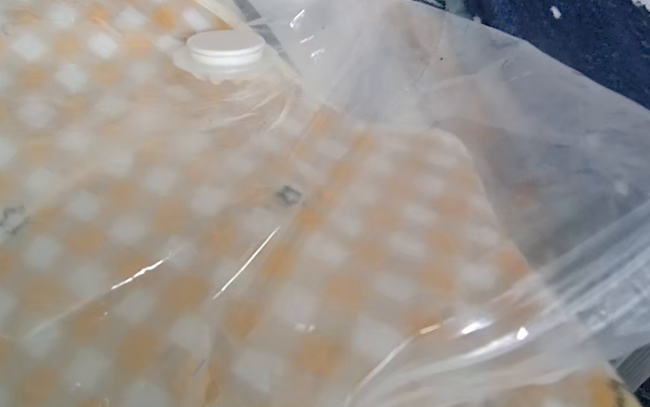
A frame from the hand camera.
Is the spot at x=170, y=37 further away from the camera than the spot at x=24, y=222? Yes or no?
Yes
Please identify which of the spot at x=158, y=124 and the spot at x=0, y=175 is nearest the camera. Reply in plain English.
the spot at x=0, y=175
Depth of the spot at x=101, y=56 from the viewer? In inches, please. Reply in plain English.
I'd say 9.6 inches.
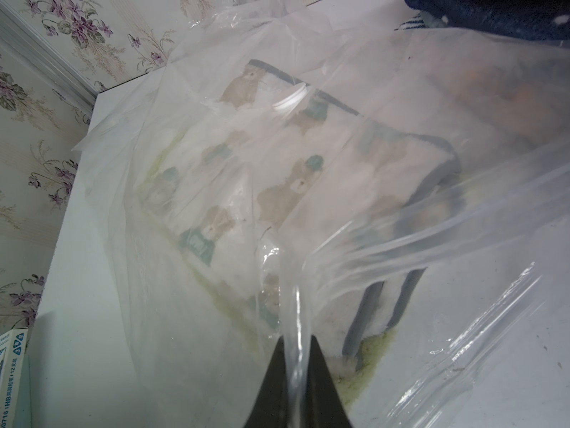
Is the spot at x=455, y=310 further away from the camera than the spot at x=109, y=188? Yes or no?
No
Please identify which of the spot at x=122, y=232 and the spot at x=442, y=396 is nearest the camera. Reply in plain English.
the spot at x=442, y=396
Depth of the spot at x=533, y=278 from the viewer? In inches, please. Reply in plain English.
I'd say 7.5 inches.
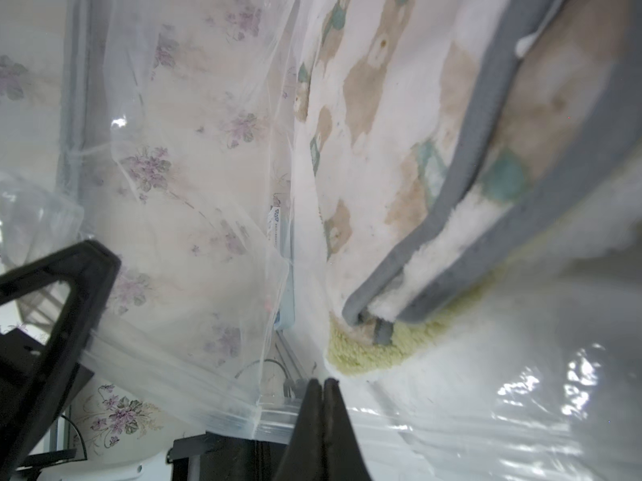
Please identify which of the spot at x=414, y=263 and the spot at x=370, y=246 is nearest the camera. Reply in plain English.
the spot at x=414, y=263
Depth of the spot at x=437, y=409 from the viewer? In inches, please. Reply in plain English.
I'd say 6.1 inches.
